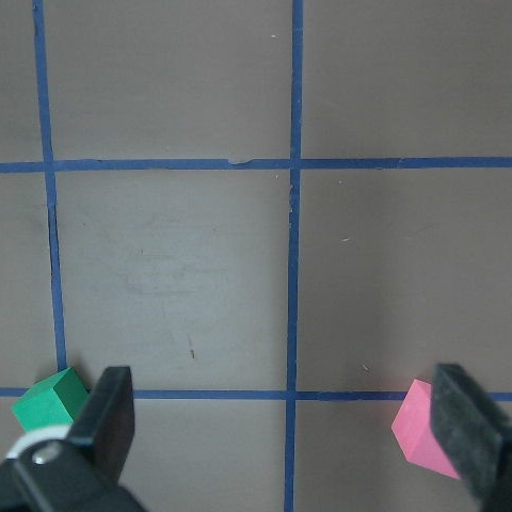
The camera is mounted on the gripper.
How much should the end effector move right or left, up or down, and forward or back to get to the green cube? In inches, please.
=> 7.8 inches to the left, 6.4 inches down, 11.2 inches forward
